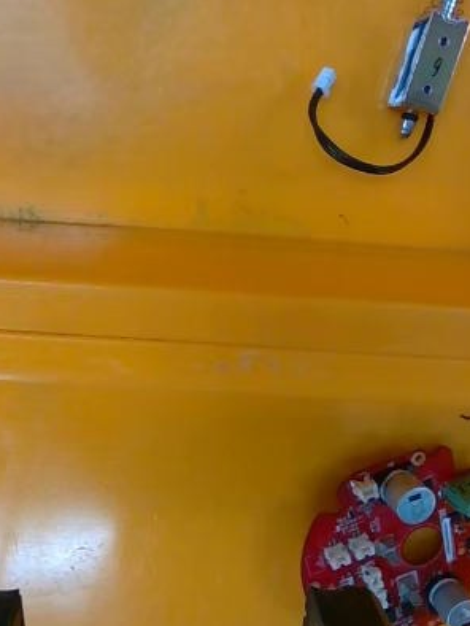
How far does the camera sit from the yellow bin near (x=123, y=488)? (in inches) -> The camera is 10.2 inches from the yellow bin near (x=123, y=488).
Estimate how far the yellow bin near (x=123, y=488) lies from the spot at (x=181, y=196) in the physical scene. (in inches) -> Straight line: 4.9 inches.
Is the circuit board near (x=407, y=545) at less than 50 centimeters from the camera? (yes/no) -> yes
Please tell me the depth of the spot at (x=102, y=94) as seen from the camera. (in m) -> Estimated at 0.211 meters.
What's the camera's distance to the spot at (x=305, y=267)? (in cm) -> Around 20.5 centimeters.
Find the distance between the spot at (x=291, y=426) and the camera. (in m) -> Approximately 0.258 meters.
